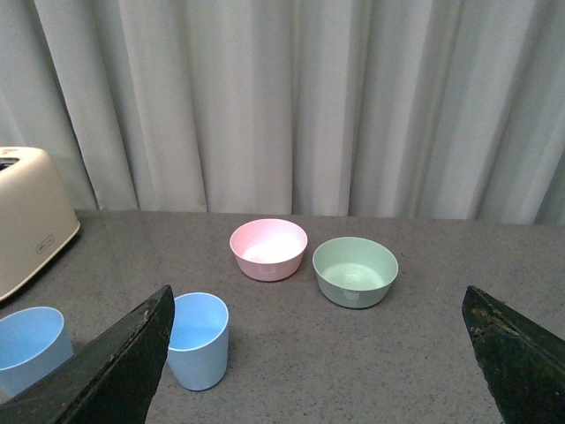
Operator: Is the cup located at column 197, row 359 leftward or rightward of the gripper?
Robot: left
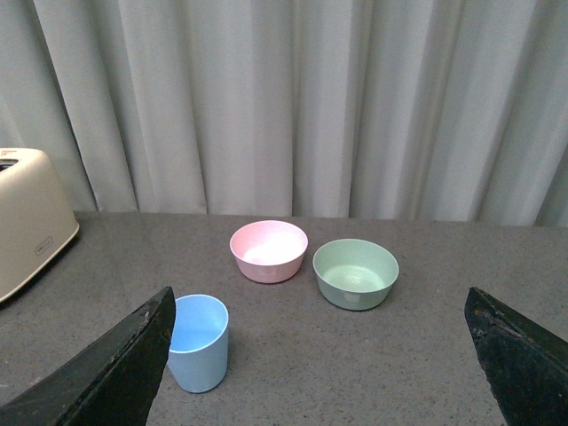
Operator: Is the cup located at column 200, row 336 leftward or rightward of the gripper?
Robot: left
